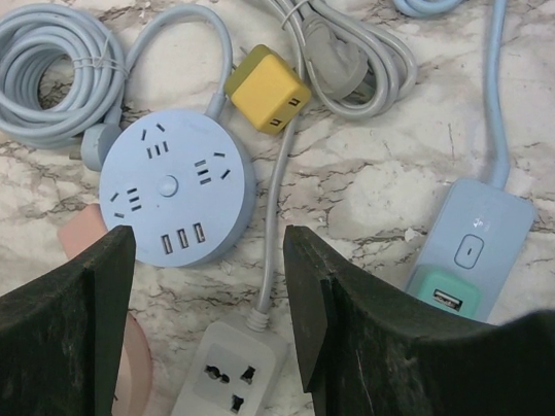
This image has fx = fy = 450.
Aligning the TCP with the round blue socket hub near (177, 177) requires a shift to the left.
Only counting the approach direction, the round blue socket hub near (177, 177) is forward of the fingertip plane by 11 centimetres.
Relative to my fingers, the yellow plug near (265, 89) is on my right.
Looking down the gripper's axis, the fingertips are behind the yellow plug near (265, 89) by 14 centimetres.
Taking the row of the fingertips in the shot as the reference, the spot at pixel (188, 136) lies above it.
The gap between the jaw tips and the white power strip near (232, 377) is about 16 centimetres.
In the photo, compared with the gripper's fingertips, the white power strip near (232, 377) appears lower.
